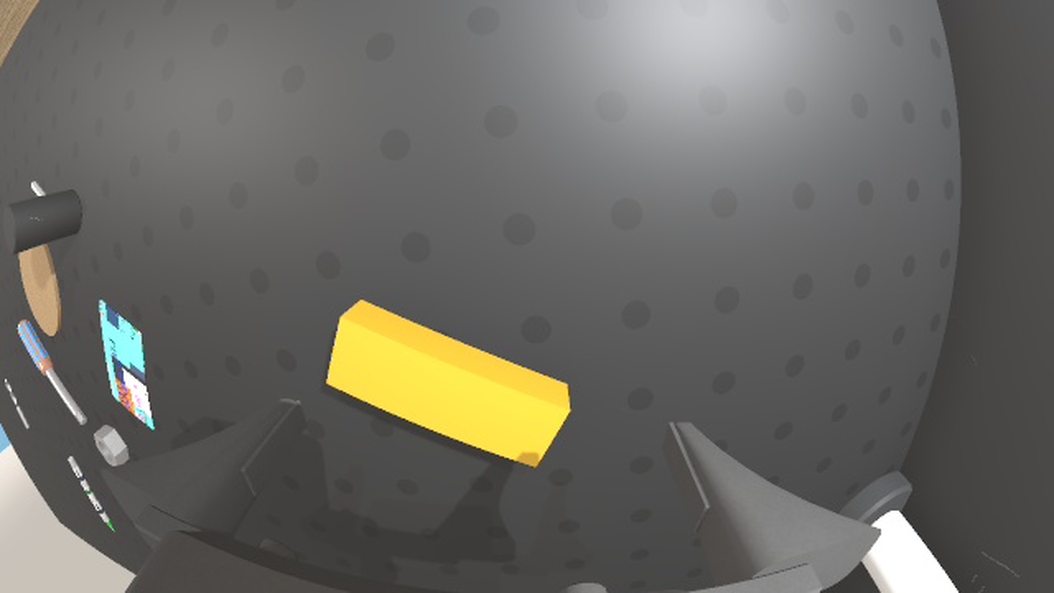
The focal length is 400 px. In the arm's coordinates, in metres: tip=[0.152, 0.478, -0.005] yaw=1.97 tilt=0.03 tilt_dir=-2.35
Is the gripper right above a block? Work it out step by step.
Block: at (447, 384)
Where the gripper would land: (502, 314)
Gap right in the image ≈ -0.018 m
Gap up in the image ≈ -0.020 m
Image right, in the arm's axes = (cos(yaw), sin(yaw)) = (cos(1.97), sin(1.97)) = (-0.389, 0.921)
Image up, in the arm's axes = (-sin(yaw), cos(yaw)) = (-0.921, -0.389)
Move = gap right · image right + gap up · image up = -0.018 · (-0.389, 0.921) + (-0.020) · (-0.921, -0.389) = (0.025, -0.009) m
New position = tip + move = (0.152, 0.478) + (0.025, -0.009) = (0.177, 0.469) m
Distance to move = √(0.025² + (-0.009)²) = 0.027 m
Lined up (within 0.02 m)? 0.027 ≥ 0.02, so no
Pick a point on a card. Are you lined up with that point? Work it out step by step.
Card: at (125, 363)
Where the gripper would land: (502, 314)
Gap right in the image ≈ -0.262 m
Gap up in the image ≈ -0.051 m
Image right, in the arm's axes = (cos(yaw), sin(yaw)) = (cos(1.97), sin(1.97)) = (-0.389, 0.921)
Image up, in the arm's axes = (-sin(yaw), cos(yaw)) = (-0.921, -0.389)
Move = gap right · image right + gap up · image up = -0.262 · (-0.389, 0.921) + (-0.051) · (-0.921, -0.389) = (0.149, -0.221) m
New position = tip + move = (0.152, 0.478) + (0.149, -0.221) = (0.301, 0.257) m
Distance to move = √(0.149² + (-0.221)²) = 0.267 m
Lined up (within 0.02 m)? 0.267 ≥ 0.02, so no
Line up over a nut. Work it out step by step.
Nut: at (112, 443)
Where the gripper would land: (502, 314)
Gap right in the image ≈ -0.332 m
Gap up in the image ≈ -0.133 m
Image right, in the arm's axes = (cos(yaw), sin(yaw)) = (cos(1.97), sin(1.97)) = (-0.389, 0.921)
Image up, in the arm's axes = (-sin(yaw), cos(yaw)) = (-0.921, -0.389)
Move = gap right · image right + gap up · image up = -0.332 · (-0.389, 0.921) + (-0.133) · (-0.921, -0.389) = (0.252, -0.254) m
New position = tip + move = (0.152, 0.478) + (0.252, -0.254) = (0.404, 0.224) m
Distance to move = √(0.252² + (-0.254)²) = 0.358 m
Lined up before the move (within 0.02 m)? 0.358 ≥ 0.02, so no
